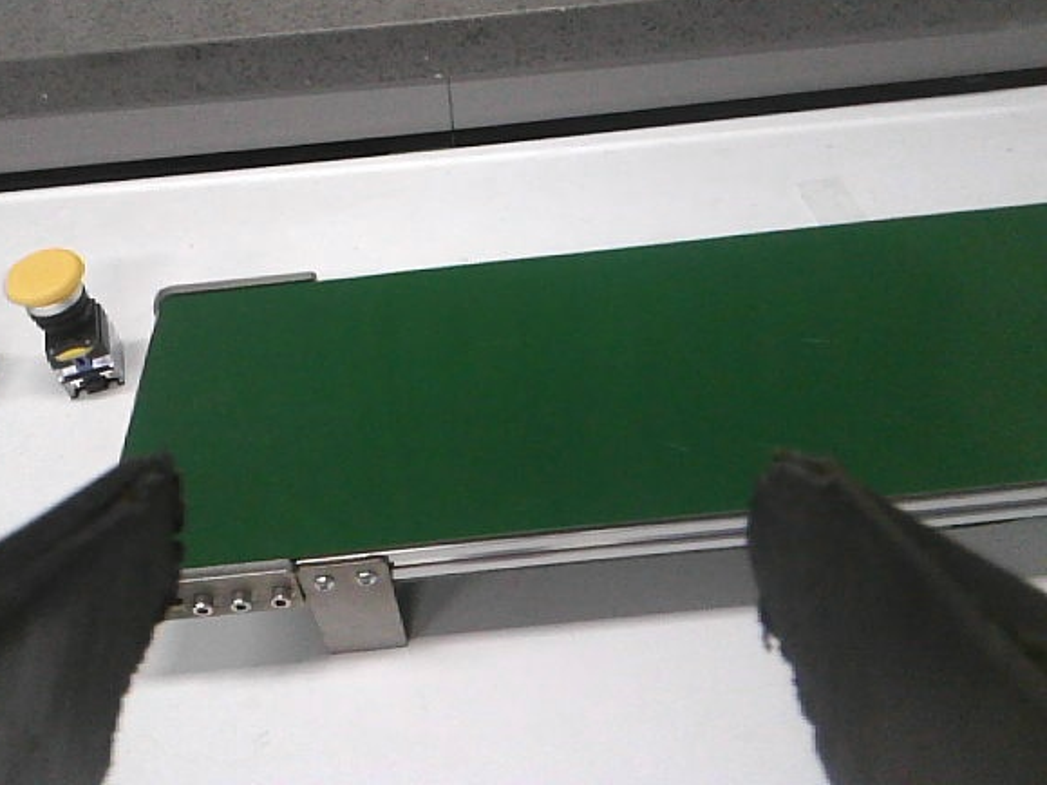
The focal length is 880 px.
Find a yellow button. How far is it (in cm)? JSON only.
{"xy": [44, 279], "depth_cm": 43.7}
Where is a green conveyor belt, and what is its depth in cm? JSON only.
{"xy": [606, 387], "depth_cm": 37.1}
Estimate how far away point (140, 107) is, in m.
0.582
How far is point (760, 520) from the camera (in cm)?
11.7
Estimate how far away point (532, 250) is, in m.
0.539
